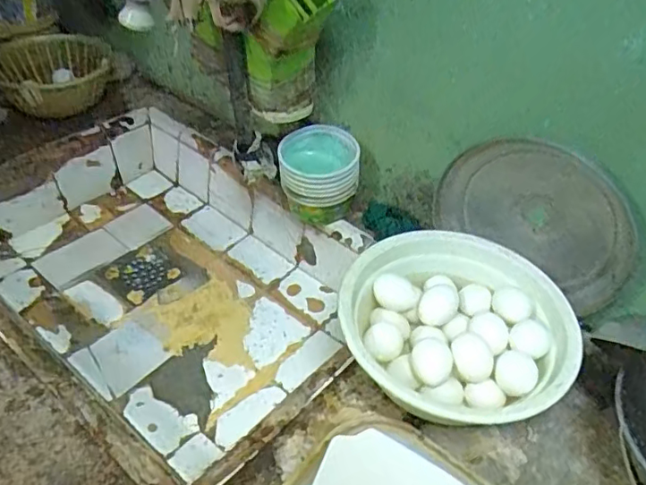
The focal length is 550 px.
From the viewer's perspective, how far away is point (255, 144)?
0.770 metres

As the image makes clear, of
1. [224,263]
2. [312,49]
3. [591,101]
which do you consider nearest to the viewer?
[591,101]

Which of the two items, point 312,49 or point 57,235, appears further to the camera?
point 57,235

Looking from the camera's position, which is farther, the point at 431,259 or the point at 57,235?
the point at 57,235

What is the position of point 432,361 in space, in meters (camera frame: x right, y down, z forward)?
(0.114, 0.124, 0.579)

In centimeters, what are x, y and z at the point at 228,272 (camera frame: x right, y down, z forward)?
(-15.0, 4.8, 88.4)

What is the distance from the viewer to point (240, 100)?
721mm

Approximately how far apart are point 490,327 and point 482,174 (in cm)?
18.7

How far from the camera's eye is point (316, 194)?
0.771m

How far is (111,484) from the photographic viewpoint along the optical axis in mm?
528

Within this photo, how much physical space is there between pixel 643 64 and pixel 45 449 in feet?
2.256

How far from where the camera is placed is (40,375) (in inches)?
23.89

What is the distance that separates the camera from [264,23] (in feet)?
1.941

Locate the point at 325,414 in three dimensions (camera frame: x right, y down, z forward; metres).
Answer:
(0.002, 0.188, 0.604)

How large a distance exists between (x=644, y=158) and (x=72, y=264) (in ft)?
2.600

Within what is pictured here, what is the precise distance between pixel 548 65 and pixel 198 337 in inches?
22.23

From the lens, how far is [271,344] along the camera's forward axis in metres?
0.791

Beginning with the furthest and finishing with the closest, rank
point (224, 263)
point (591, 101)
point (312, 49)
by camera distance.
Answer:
point (224, 263) → point (312, 49) → point (591, 101)

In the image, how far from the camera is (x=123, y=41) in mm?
919

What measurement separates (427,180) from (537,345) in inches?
10.72

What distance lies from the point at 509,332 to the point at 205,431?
385mm

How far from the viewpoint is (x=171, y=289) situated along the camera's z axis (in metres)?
0.849

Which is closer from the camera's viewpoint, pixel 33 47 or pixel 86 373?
pixel 86 373
